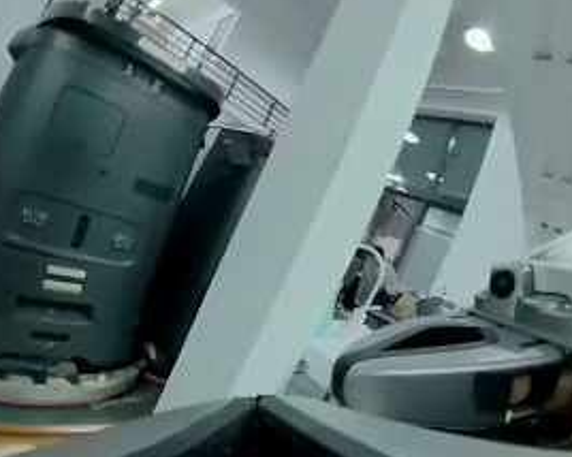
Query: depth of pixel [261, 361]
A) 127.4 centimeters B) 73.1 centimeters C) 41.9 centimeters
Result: B
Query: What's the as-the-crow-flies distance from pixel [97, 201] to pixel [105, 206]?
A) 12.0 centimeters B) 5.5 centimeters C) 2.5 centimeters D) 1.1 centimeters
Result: C
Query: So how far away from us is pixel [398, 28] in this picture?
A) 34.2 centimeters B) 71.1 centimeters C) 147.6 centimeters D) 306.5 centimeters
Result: B
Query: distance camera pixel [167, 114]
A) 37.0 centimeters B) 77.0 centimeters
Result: B
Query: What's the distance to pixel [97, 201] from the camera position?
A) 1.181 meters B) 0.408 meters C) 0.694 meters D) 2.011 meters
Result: C
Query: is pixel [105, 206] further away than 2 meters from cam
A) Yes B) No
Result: B
